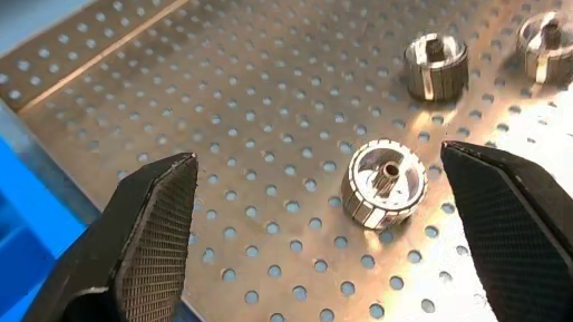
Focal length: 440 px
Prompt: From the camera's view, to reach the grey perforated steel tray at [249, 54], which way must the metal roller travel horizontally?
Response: Left.

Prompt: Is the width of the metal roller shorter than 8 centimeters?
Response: Yes.

